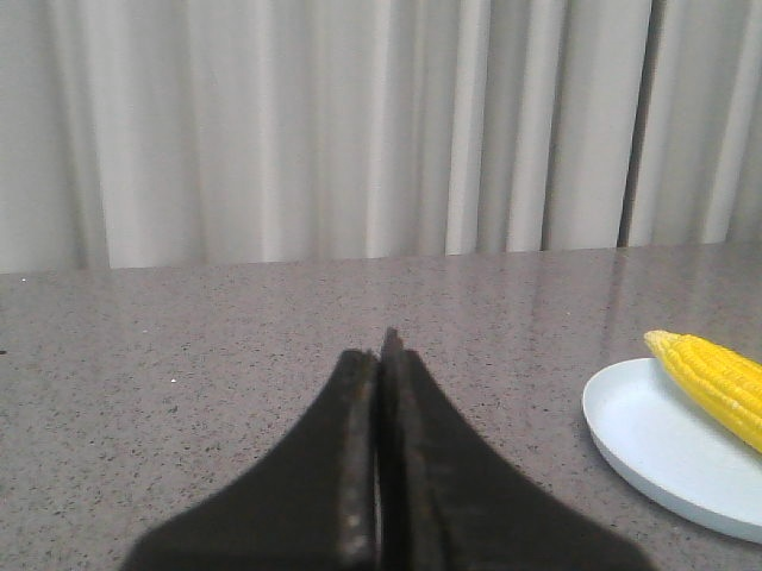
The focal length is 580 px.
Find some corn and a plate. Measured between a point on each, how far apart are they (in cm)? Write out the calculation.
Corn: pixel (718, 377), depth: about 40.7 cm
Plate: pixel (651, 433), depth: about 40.4 cm
Gap in the image plane: about 6.1 cm
Depth gap = 40.7 - 40.4 = 0.3 cm
Distance = sqrt(gap in the image plane^2 + depth gap^2) = sqrt(6.1^2 + 0.3^2) = 6.1 cm
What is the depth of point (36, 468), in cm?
36.6
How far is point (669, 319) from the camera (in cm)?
59.0
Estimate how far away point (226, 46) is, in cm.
67.6
